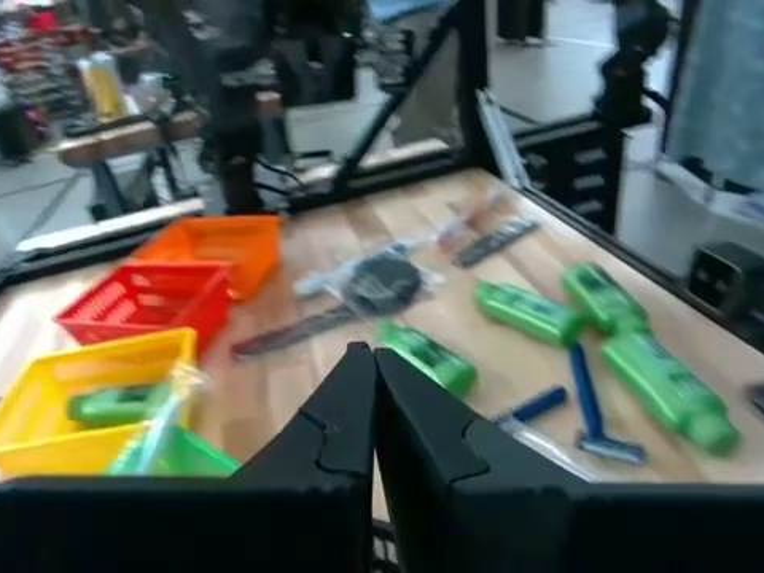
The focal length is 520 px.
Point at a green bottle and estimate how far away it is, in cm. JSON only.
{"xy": [680, 400], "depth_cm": 32.7}
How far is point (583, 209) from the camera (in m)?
0.853
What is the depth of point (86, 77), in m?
1.854
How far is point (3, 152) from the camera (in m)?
5.032
